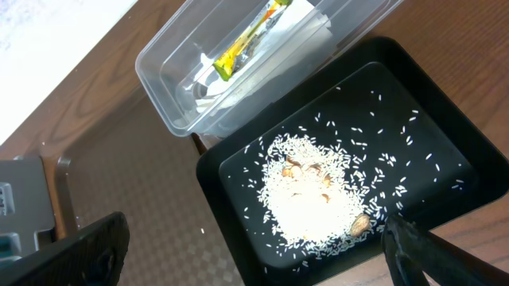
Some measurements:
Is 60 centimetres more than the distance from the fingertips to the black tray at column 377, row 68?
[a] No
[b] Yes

b

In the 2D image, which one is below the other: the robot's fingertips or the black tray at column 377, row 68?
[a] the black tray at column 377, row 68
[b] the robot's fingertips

b

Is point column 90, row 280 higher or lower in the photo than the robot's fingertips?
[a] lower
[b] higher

a

